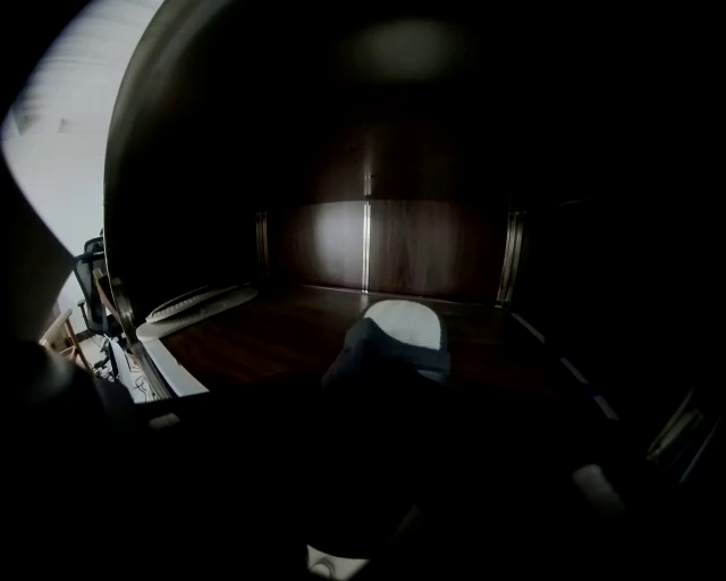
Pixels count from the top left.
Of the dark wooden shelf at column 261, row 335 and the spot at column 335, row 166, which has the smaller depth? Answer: Looking at the dark wooden shelf at column 261, row 335 and the spot at column 335, row 166, the camera sits closer to the dark wooden shelf at column 261, row 335.
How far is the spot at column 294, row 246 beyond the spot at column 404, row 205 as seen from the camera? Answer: How much farther the spot at column 294, row 246 is than the spot at column 404, row 205 from the camera: 11.3 cm.
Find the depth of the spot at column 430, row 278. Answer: In camera coordinates, the spot at column 430, row 278 has a depth of 40.1 cm.
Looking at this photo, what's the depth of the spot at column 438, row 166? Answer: By my estimate, the spot at column 438, row 166 is 31.1 cm from the camera.
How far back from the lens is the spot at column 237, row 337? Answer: The distance from the camera to the spot at column 237, row 337 is 21.2 cm.
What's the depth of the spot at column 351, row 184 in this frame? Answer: From the viewpoint of this photo, the spot at column 351, row 184 is 38.8 cm away.
